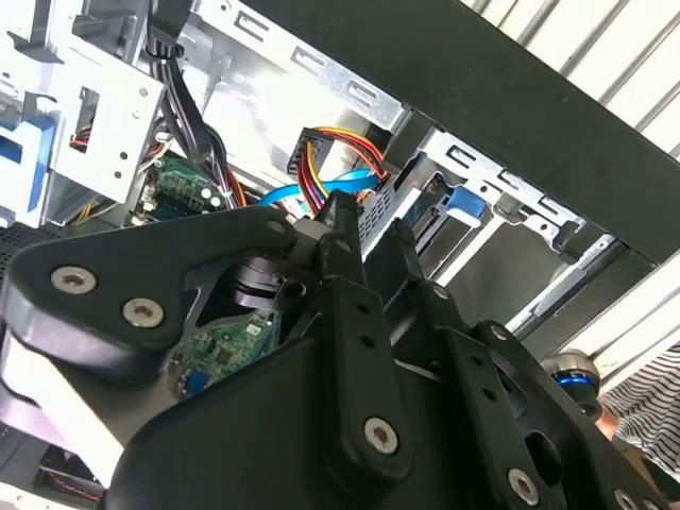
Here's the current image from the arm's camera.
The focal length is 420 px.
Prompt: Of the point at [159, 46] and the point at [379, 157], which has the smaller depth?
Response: the point at [159, 46]

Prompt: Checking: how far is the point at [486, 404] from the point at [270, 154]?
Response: Somewhere around 11.8 in.

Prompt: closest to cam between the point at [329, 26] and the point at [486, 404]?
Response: The point at [486, 404] is nearer the lens.

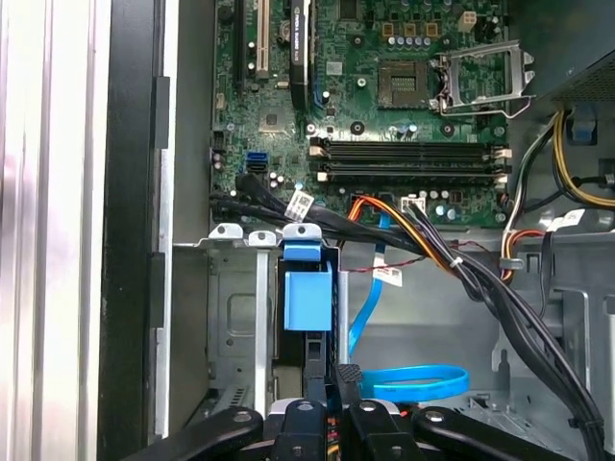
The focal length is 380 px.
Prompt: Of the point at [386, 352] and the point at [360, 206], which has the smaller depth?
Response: the point at [360, 206]

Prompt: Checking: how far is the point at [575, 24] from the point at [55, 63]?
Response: Somewhere around 16.3 in.

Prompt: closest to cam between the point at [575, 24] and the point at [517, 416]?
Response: The point at [575, 24] is nearer the lens.

